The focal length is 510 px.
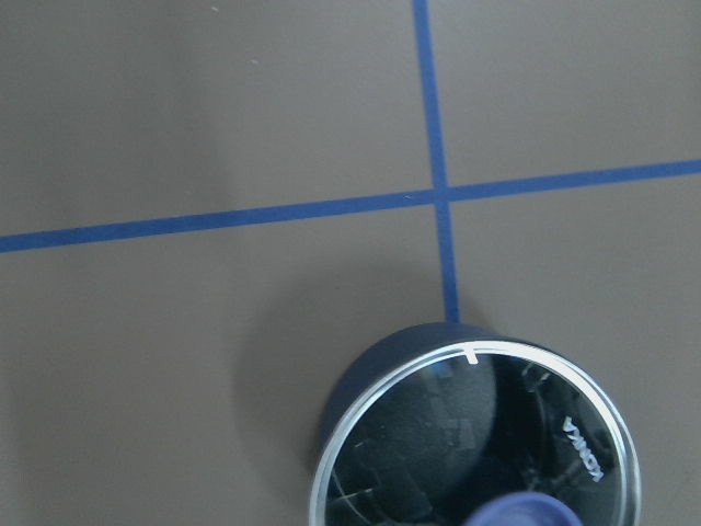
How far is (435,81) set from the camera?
0.336 meters

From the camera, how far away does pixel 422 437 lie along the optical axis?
330mm

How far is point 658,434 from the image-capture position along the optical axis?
0.368 meters

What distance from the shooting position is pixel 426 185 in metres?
0.339

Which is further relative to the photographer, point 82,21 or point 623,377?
point 623,377

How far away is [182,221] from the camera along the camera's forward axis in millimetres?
324

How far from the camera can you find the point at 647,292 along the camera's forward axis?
360 millimetres

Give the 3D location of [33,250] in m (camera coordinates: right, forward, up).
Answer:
(-0.198, 0.316, 0.009)

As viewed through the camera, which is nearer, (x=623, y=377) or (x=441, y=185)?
(x=441, y=185)

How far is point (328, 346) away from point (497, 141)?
0.179 metres

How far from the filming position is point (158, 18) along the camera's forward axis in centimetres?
31.6

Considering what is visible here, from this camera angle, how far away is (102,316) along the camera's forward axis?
12.71 inches

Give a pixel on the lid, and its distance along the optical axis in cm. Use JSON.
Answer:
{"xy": [438, 461], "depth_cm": 33.3}

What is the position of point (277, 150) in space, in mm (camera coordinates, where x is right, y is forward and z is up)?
(-47, 328, 74)

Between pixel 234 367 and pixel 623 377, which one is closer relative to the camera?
pixel 234 367

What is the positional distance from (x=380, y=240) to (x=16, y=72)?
0.248 metres

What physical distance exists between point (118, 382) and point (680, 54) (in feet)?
1.443

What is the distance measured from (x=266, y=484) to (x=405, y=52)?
0.301m
